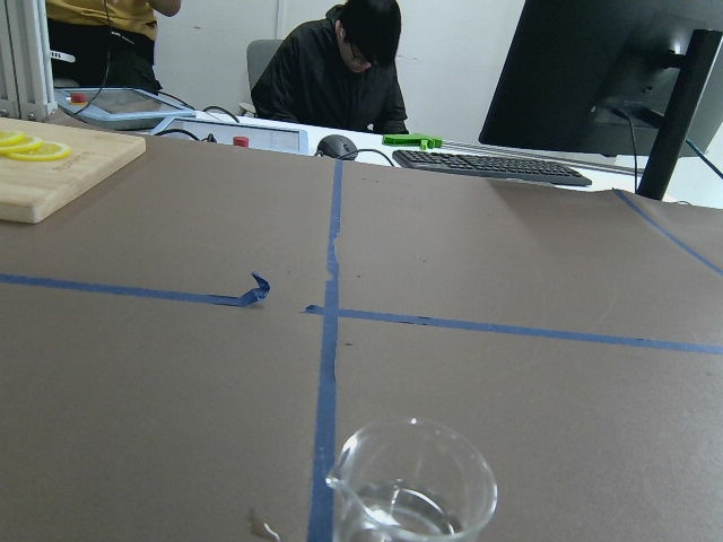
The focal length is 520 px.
Q: What depth does the camera see the point at x=258, y=364 at, in cm? Say it as you would aloud.
A: Thirty centimetres
Q: Report the depth value at the point at x=280, y=203. Measure in cm. Say it as you would aloud.
A: Fifty-four centimetres
Q: Can you see whether the point at x=556, y=488 or the point at x=347, y=309 is farther from the camera?
A: The point at x=347, y=309
Q: What's the camera's distance to the point at x=433, y=59, in cm? Say it as you would aloud.
A: Two hundred forty-nine centimetres
Q: How far does the camera sit from the point at x=1, y=481, in cm? Say it as you would aloud.
A: Twenty-one centimetres
